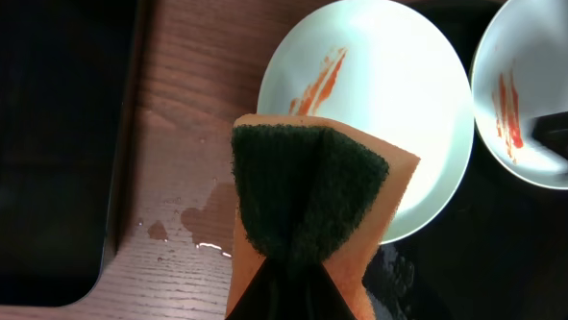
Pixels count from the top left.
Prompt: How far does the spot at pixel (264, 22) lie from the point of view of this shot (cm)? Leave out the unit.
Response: 26.4

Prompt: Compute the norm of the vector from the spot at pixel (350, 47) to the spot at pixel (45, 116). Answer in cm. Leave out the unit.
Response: 23.9

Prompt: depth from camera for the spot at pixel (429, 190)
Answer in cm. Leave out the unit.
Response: 25.9

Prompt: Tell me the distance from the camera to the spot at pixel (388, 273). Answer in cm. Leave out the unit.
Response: 26.7

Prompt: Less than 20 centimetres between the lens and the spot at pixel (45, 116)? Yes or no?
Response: No

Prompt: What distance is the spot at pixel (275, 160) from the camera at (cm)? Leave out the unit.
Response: 8.4

